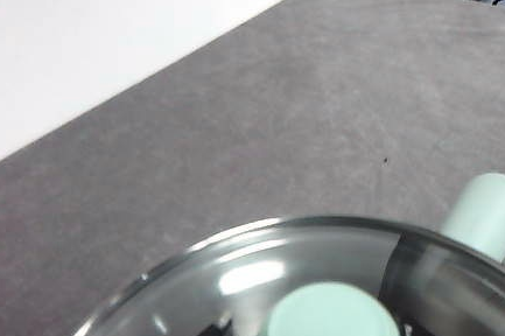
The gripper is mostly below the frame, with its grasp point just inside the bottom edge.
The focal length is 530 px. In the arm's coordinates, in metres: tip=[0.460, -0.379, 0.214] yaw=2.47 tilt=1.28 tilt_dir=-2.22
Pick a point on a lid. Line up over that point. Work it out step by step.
Lid: pixel (489, 317)
Spot straight below the gripper: (317, 332)
Offset right in the picture ≈ 0.052 m
Offset up in the picture ≈ 0.035 m
Picture right, in the arm's axes = (cos(yaw), sin(yaw)) = (cos(2.47), sin(2.47)) = (-0.783, 0.622)
Picture up, in the arm's axes = (-sin(yaw), cos(yaw)) = (-0.622, -0.783)
Move = offset right × picture right + offset up × picture up = 0.052 × (-0.783, 0.622) + 0.035 × (-0.622, -0.783) = (-0.062, 0.005) m
Target = tip + move = (0.460, -0.379) + (-0.062, 0.005) = (0.398, -0.374) m
Length of the move = √((-0.062)² + 0.005²) = 0.062 m
Already lined up (within 0.02 m)? 0.062 ≥ 0.02, so no
